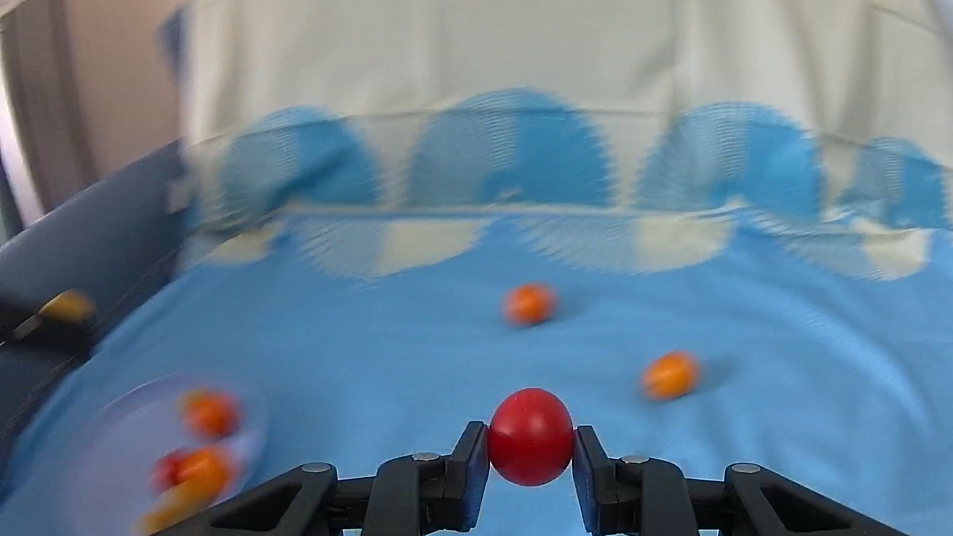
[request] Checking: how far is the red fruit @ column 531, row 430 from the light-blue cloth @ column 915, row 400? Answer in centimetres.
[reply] 37.7 centimetres
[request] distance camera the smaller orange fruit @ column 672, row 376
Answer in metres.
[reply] 0.359 metres
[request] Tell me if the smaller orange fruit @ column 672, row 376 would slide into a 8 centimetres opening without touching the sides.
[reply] Yep
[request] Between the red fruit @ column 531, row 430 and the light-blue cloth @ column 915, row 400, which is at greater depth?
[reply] The light-blue cloth
